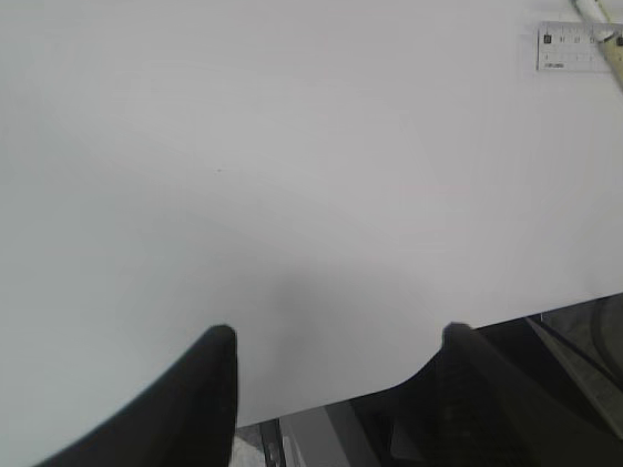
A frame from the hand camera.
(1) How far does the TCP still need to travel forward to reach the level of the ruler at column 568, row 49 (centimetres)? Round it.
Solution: about 26 centimetres
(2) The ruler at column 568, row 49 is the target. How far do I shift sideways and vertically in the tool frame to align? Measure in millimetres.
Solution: right 148 millimetres, then up 49 millimetres
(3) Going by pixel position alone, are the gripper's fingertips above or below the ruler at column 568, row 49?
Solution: below
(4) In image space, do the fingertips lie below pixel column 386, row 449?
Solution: no
